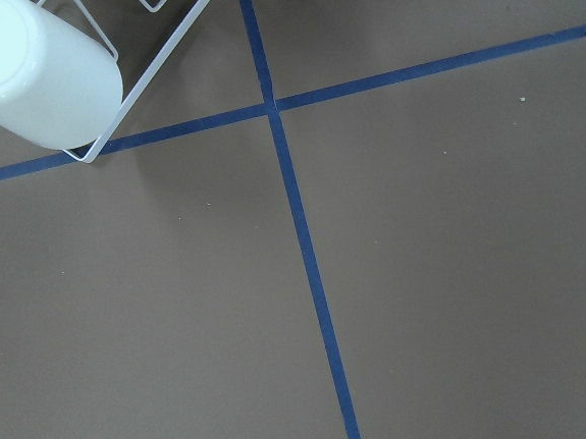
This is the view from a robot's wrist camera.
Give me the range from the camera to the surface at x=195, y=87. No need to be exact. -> 0.38 metres
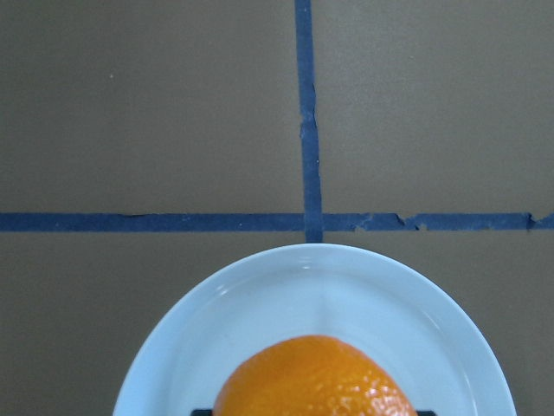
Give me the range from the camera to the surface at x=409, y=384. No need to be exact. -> 0.20 metres
